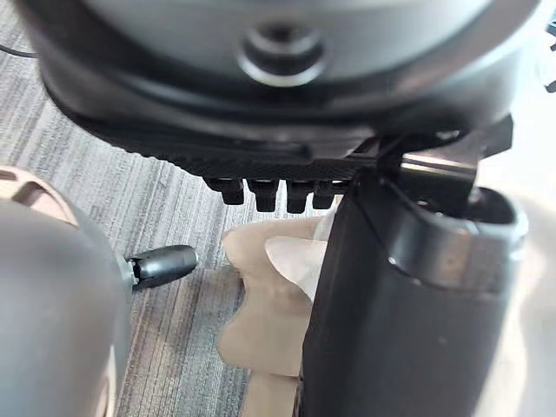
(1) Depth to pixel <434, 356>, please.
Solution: Pixel <434, 356> sits about 1.8 in away.
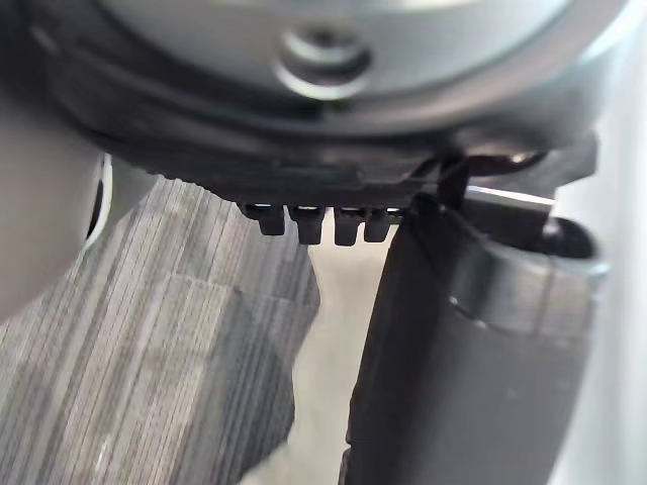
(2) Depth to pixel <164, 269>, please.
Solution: Pixel <164, 269> sits about 20.0 in away.
